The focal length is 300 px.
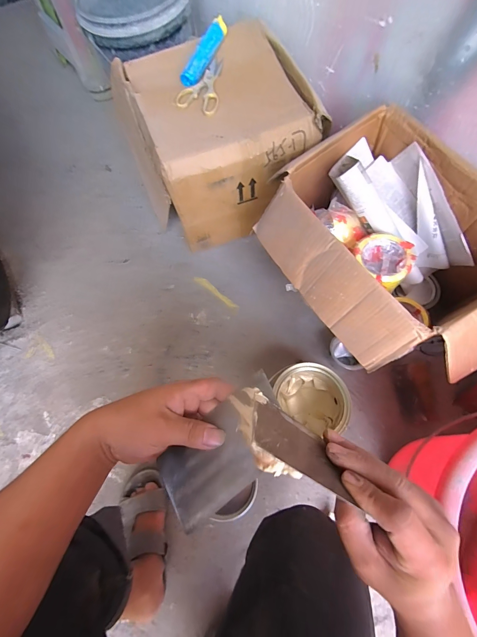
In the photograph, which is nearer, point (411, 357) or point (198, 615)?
point (198, 615)

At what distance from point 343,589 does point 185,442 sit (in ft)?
0.979

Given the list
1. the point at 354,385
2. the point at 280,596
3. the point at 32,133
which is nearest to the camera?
the point at 280,596

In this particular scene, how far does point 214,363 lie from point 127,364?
236mm

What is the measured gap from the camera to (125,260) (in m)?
0.955

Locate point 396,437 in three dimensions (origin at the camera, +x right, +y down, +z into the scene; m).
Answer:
(0.384, 0.290, 0.743)

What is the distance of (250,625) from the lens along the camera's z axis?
369mm

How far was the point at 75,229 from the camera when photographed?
1022 mm

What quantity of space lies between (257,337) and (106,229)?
623 mm

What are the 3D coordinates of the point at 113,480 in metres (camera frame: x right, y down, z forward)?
(-0.291, 0.377, 0.709)

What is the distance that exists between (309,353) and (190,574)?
563 mm

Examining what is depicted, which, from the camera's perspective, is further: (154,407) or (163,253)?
(163,253)

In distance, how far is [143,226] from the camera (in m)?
1.005

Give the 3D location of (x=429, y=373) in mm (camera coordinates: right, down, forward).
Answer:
(476, 137, 759)

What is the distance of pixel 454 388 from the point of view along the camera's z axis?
74.4cm

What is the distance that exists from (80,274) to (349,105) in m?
0.876

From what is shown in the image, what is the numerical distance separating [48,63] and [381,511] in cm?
192.3

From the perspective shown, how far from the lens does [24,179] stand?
1.133 meters

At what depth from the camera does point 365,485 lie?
0.219m

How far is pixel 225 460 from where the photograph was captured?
0.278m

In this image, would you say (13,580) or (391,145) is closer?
(13,580)

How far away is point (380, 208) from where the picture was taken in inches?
22.76

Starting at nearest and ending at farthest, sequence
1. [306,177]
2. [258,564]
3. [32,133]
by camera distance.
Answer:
1. [258,564]
2. [306,177]
3. [32,133]
